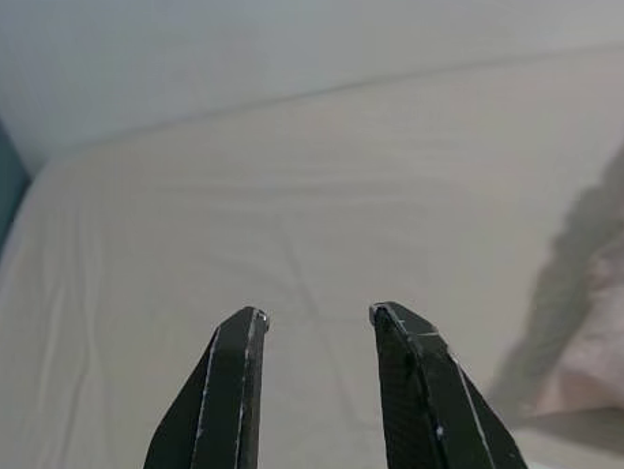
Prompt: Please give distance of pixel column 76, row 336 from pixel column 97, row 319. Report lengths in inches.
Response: 1.1 inches.

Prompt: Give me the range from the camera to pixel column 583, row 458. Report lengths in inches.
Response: 16.7 inches.

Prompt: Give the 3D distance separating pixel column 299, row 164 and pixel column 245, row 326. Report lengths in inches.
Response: 27.6 inches.

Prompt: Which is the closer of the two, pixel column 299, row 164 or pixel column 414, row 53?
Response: Pixel column 299, row 164.

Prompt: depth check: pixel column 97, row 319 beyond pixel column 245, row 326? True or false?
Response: True.

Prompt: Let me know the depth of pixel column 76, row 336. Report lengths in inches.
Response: 23.7 inches.

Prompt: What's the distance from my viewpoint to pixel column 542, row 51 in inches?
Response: 37.2 inches.

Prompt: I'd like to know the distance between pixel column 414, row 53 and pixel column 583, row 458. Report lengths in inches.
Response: 26.2 inches.

